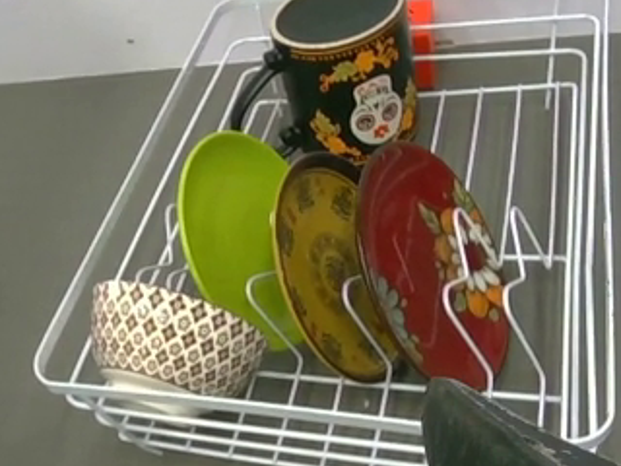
Operator: Would rotating the camera to the left push the dish rack near 600,208 further from the centre of view?
Robot: yes
Operator: Moving the dish rack near 600,208 which way, left or right, would make it more off-centre in the picture?
Robot: right
